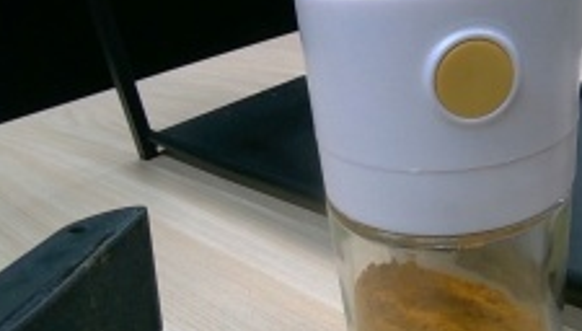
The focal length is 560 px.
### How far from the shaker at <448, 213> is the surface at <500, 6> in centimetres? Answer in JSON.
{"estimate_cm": 3.8}

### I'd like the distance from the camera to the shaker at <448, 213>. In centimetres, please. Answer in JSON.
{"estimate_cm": 10.1}

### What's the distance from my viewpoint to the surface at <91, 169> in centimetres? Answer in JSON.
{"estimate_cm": 40.4}

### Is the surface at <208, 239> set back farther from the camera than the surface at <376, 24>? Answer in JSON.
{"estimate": true}

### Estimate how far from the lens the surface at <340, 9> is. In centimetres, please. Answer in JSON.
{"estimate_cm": 9.1}

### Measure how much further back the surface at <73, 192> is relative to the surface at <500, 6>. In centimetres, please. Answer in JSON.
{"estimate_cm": 29.0}

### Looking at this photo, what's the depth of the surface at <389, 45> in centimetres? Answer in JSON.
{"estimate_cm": 8.9}

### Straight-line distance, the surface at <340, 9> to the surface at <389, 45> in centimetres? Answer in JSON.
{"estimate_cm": 1.0}

